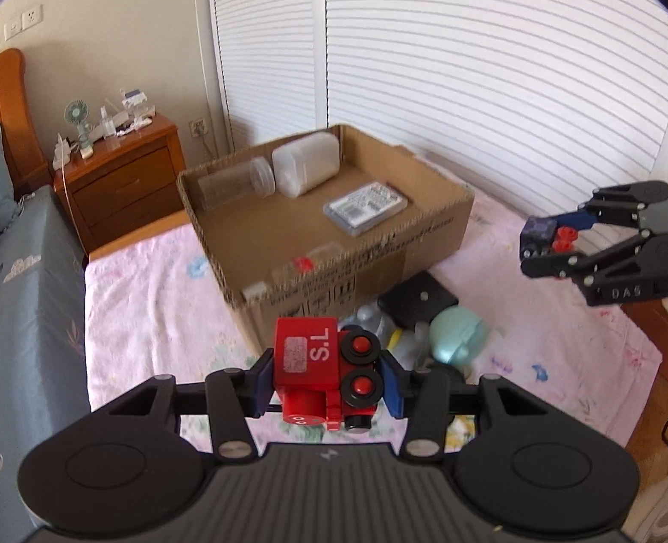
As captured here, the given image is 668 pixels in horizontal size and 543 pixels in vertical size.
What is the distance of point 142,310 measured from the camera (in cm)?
29.2

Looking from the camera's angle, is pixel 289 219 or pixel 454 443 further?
pixel 289 219

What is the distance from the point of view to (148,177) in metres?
0.936

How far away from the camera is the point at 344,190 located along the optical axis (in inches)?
16.19

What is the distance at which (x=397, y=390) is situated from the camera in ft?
0.355

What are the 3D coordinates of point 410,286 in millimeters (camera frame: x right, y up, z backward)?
(74, -14, -302)

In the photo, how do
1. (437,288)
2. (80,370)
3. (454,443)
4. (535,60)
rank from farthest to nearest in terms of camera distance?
1. (80,370)
2. (535,60)
3. (437,288)
4. (454,443)

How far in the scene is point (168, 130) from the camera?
2.916 ft

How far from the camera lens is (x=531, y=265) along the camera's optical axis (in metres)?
0.204

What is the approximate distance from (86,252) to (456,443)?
3.902 ft

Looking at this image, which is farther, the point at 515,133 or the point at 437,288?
the point at 515,133

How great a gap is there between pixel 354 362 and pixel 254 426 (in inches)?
5.33

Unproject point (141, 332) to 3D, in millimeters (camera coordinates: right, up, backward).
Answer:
(-193, -60, -273)

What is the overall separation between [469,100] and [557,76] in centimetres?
18.2

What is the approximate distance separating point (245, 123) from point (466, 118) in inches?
40.41

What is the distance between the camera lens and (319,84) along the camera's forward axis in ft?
2.442

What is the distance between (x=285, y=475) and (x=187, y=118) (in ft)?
5.171

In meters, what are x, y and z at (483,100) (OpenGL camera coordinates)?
(0.265, 0.304, -0.459)

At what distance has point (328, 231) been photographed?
35.1 cm

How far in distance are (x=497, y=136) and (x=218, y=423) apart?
1.941ft

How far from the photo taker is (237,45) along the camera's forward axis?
37.88 inches

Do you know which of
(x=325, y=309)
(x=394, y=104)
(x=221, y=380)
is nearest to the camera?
(x=221, y=380)

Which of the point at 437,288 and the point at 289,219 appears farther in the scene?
the point at 289,219
